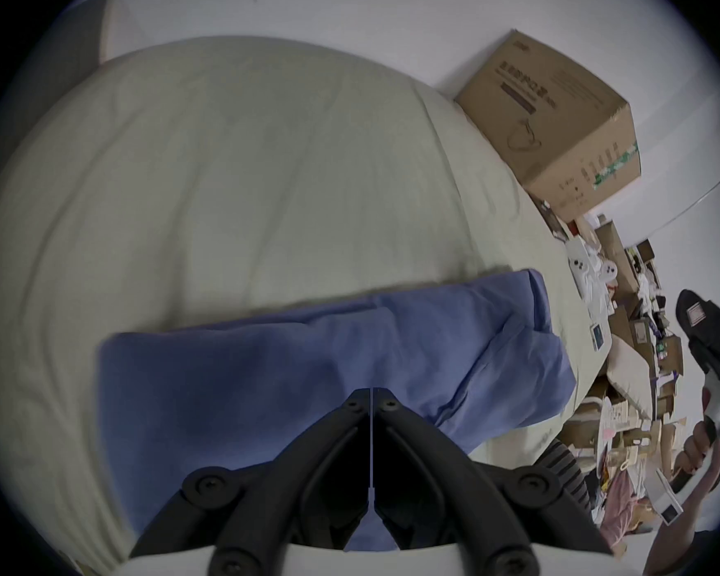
Which one's nearer, the spot at (421, 313) or the spot at (294, 415)? Answer in a sentence.
When the spot at (421, 313) and the spot at (294, 415) are compared by distance to the camera, the closer is the spot at (294, 415).

Need depth of the spot at (226, 364) from the camera. Measure in inches. Answer in a sentence.
From the lens, the spot at (226, 364) is about 4.3 inches away.

Could you figure out which of the spot at (467, 464) and the spot at (378, 118) is farther away? Answer in a sentence.
Between the spot at (467, 464) and the spot at (378, 118), the greater distance from the camera belongs to the spot at (378, 118).

